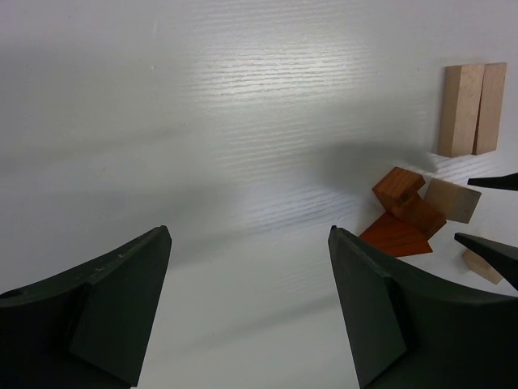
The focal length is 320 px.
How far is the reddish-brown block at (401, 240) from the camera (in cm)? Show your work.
Physical size: about 4.8 cm
Edge pixels: (372, 225), (425, 253)
Apparent size = sqrt((425 - 372)^2 + (253 - 225)^2) = 60 px
Distance from the camera = focal length * physical size / apparent size = 320 * 4.8 / 60 = 25.6 cm
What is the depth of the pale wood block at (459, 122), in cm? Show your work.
Physical size: about 7.3 cm
Edge pixels: (456, 155), (465, 65)
Apparent size = sqrt((465 - 456)^2 + (155 - 65)^2) = 90 px
Distance from the camera = focal length * physical size / apparent size = 320 * 7.3 / 90 = 26.0 cm
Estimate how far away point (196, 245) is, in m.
0.236
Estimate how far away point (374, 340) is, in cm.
9.1
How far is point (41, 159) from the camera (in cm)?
18.7
